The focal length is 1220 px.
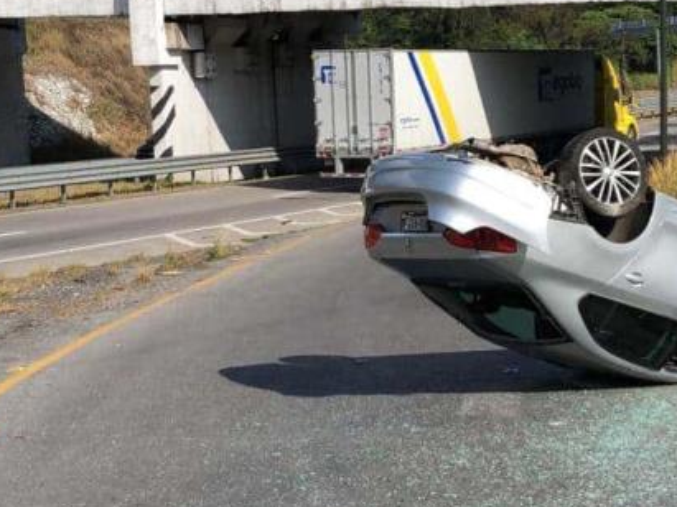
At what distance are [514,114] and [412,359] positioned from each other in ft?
84.0

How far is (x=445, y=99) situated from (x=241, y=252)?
13.5m

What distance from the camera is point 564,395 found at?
7795 millimetres

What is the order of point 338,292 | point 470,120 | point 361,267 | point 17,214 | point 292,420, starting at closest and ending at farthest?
point 292,420 < point 338,292 < point 361,267 < point 17,214 < point 470,120

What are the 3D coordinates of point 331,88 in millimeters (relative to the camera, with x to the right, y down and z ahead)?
(-143, -3960, 29664)

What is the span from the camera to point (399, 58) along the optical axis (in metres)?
29.1

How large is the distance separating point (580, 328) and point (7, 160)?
136 ft

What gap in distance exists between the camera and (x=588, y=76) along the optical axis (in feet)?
129

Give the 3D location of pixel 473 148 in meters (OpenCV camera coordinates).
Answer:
(0.78, -0.61, 7.08)

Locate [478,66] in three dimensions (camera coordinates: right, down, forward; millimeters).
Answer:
(3709, -4939, 32458)

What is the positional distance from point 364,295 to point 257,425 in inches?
230

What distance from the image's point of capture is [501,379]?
848cm

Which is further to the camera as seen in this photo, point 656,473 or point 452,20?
point 452,20

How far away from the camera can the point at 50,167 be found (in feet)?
97.8

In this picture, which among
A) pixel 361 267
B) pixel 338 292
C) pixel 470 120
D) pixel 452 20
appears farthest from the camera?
pixel 452 20

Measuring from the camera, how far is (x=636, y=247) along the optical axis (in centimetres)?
713

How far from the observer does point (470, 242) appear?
6.73 metres

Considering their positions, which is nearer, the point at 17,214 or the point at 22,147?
the point at 17,214

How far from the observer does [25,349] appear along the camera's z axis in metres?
10.9

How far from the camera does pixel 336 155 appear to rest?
2969 centimetres

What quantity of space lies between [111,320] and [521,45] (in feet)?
221

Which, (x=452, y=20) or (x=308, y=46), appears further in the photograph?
(x=452, y=20)

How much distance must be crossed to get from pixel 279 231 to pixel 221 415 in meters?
14.3
